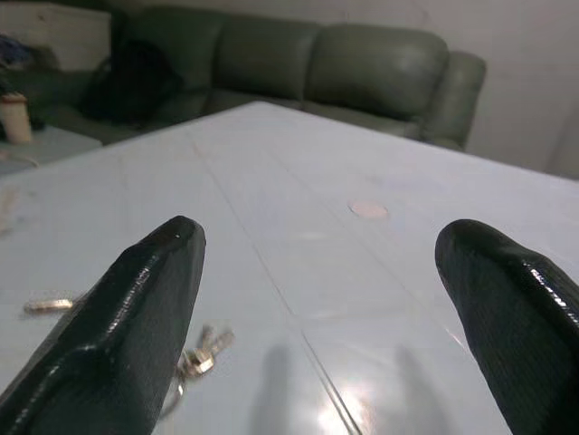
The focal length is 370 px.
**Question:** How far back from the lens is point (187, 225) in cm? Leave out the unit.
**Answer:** 9.4

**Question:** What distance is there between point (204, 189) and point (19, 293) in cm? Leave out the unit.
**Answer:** 22.0

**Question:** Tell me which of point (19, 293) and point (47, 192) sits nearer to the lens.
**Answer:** point (19, 293)

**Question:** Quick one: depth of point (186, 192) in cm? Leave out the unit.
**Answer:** 43.2

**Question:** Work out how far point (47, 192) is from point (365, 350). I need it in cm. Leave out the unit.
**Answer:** 35.8

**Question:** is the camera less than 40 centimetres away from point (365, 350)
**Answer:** Yep

